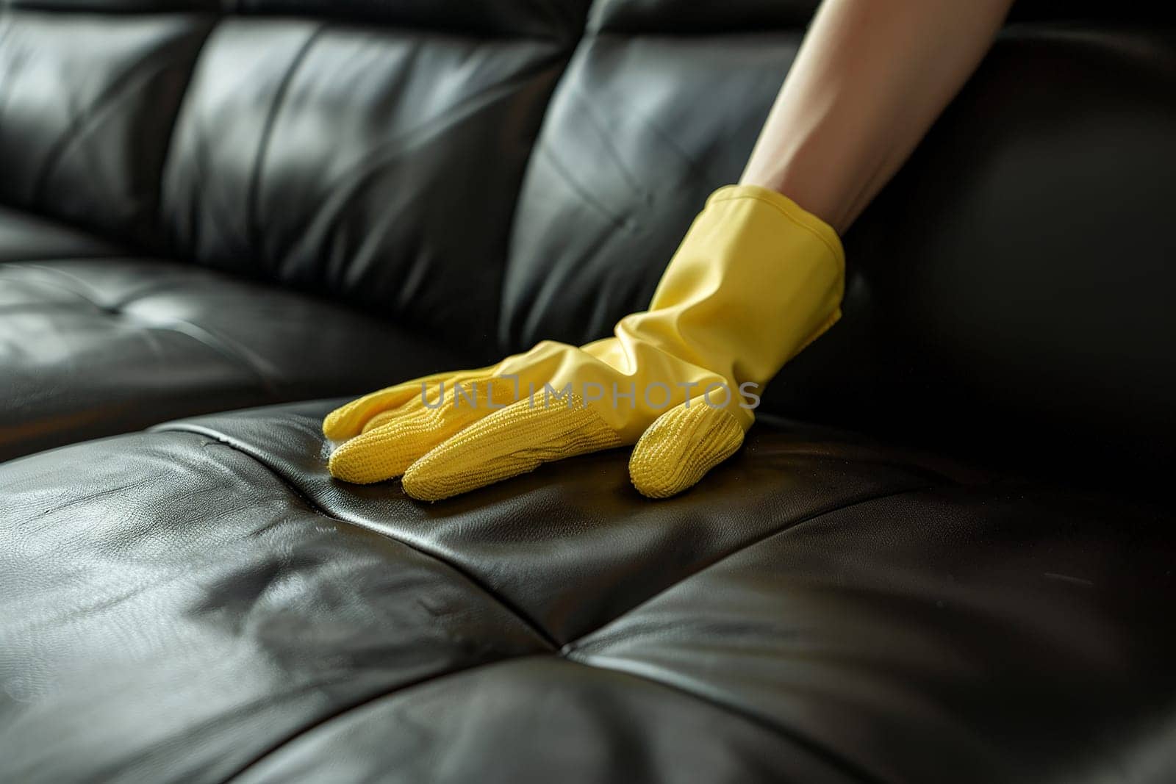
the leather backrest cushion located at (x=361, y=161) to the yellow rubber glove located at (x=622, y=376) dist (cm): 45.0
camera proximity the leather backrest cushion located at (x=361, y=161) vs the yellow rubber glove: yellow rubber glove
